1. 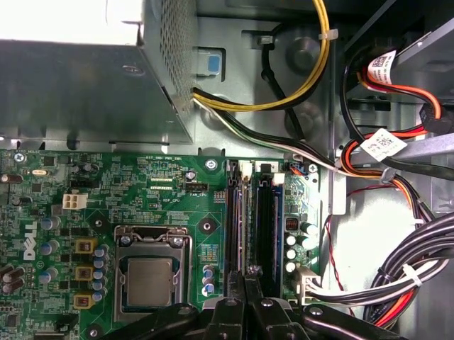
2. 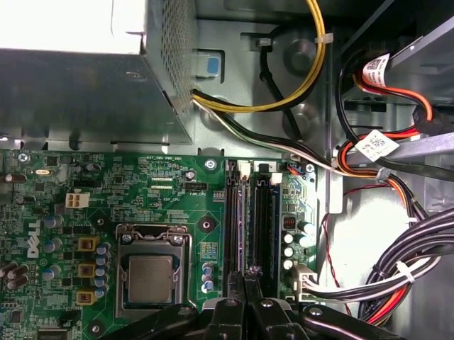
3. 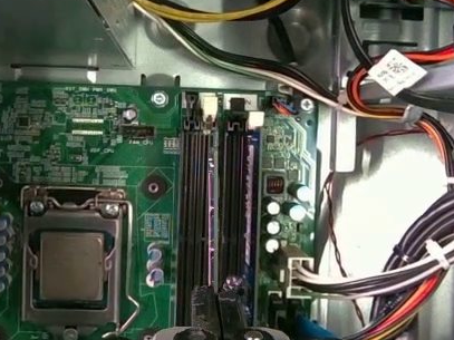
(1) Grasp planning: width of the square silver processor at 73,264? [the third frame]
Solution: About 0.030m, judging by the image.
